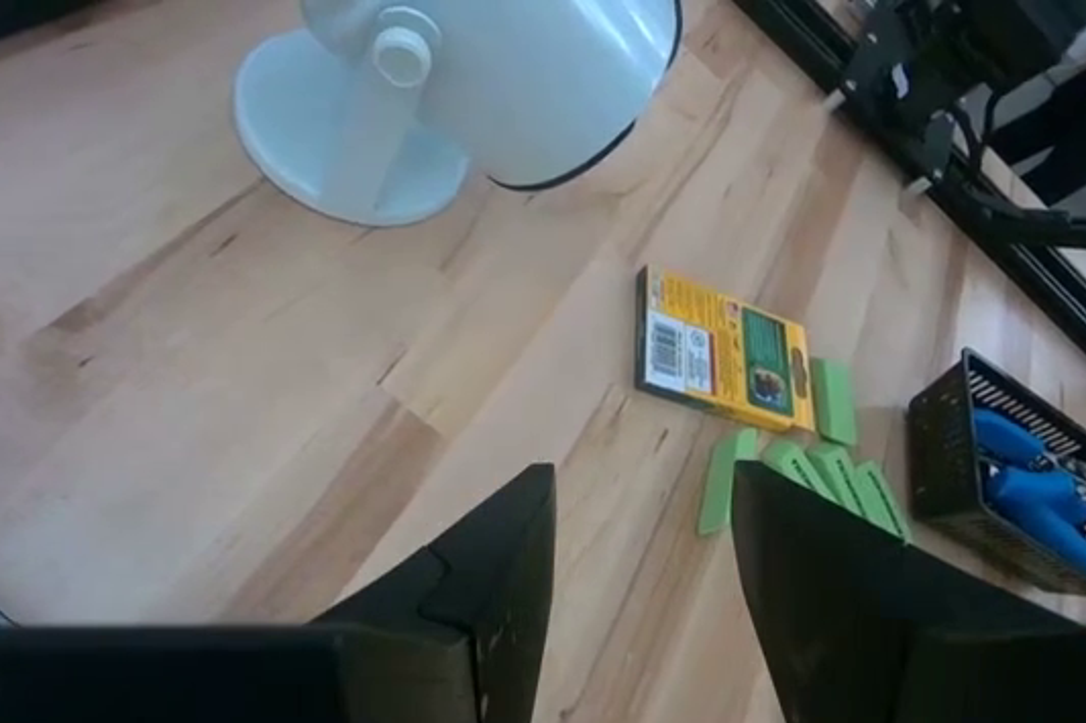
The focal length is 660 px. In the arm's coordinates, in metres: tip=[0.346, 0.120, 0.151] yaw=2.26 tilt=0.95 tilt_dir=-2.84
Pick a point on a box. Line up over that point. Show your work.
Box: at (720, 353)
Spot straight below the gripper: (406, 623)
Error right in the image ≈ 0.148 m
Error up in the image ≈ 0.149 m
Image right, in the arm's axes = (cos(yaw), sin(yaw)) = (cos(2.26), sin(2.26)) = (-0.636, 0.772)
Image up, in the arm's axes = (-sin(yaw), cos(yaw)) = (-0.772, -0.636)
Move = error right × image right + error up × image up = 0.148 × (-0.636, 0.772) + 0.149 × (-0.772, -0.636) = (-0.209, 0.019) m
New position = tip + move = (0.346, 0.120) + (-0.209, 0.019) = (0.137, 0.139) m
Length of the move = √((-0.209)² + 0.019²) = 0.210 m
Lined up already (within 0.02 m)? 0.210 ≥ 0.02, so no
